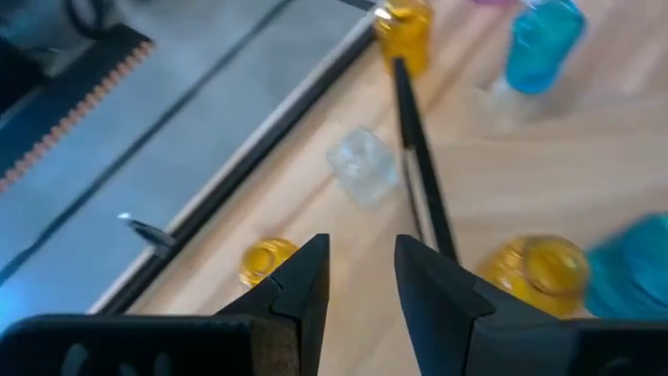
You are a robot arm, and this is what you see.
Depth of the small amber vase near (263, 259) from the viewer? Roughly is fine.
In this image, the depth of the small amber vase near (263, 259) is roughly 30 centimeters.
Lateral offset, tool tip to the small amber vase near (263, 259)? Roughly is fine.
The horizontal offset in the image from the tool tip to the small amber vase near (263, 259) is 8 centimeters to the left.
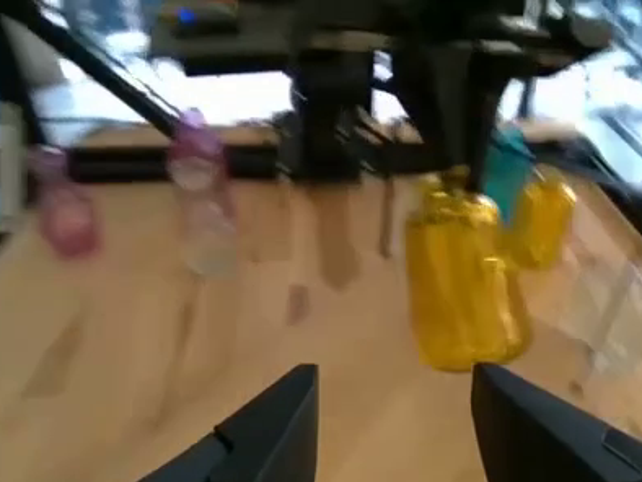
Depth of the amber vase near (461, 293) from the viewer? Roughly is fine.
In this image, the depth of the amber vase near (461, 293) is roughly 29 centimeters.
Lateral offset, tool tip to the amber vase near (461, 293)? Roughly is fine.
The horizontal offset in the image from the tool tip to the amber vase near (461, 293) is 5 centimeters to the right.
